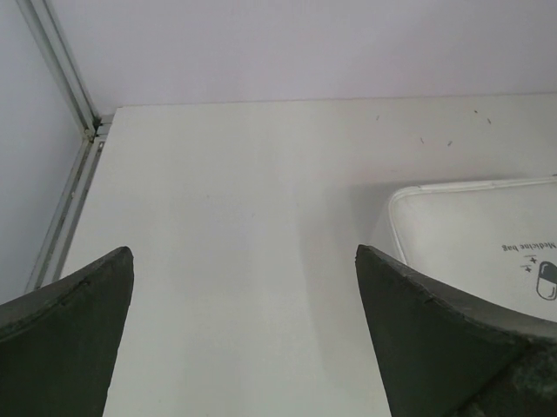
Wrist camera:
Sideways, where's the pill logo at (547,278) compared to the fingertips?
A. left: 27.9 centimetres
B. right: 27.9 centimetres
B
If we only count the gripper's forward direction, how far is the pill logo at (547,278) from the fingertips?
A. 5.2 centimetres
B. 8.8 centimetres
B
